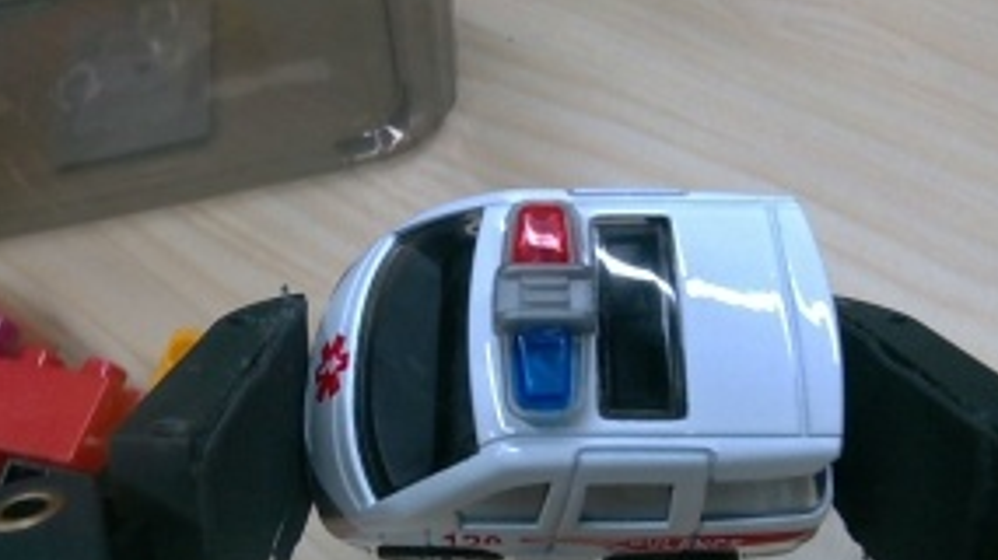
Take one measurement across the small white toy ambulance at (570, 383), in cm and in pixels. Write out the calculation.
Real size ≈ 5.7 cm
Opposite edges: (309, 383), (842, 383)
Apparent size = 842 − 309 = 533 px
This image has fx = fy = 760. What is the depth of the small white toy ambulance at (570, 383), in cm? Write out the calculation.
Depth = focal length × real size ÷ apparent size = 760 × 5.7 ÷ 533 = 8.1 cm
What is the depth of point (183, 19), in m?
0.262
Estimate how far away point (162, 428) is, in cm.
6.6
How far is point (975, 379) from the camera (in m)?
0.075
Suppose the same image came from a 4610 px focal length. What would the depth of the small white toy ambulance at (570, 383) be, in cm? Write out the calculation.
Depth = focal length × real size ÷ apparent size = 4610 × 5.7 ÷ 533 = 49.3 cm
